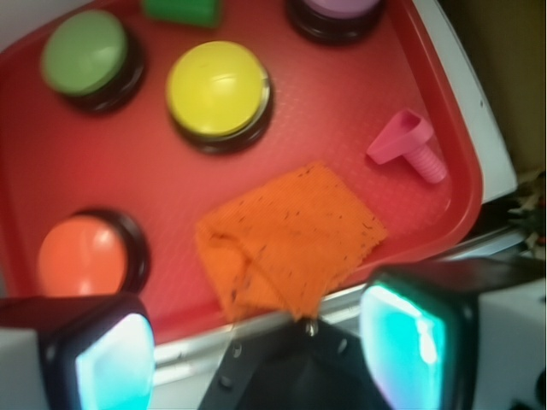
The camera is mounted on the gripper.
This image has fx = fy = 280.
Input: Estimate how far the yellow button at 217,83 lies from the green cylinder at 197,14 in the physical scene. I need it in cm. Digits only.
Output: 7.7
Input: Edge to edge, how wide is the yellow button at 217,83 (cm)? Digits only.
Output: 7.0
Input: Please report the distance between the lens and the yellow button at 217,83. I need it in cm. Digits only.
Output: 19.9
